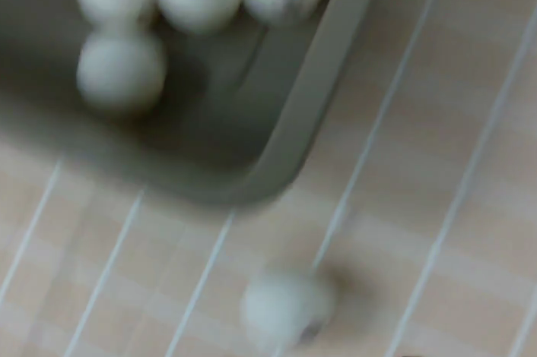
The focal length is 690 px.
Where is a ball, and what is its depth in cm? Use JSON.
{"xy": [123, 53], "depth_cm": 32.0}
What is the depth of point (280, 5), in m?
0.316
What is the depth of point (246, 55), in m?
0.337
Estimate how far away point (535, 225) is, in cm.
30.4
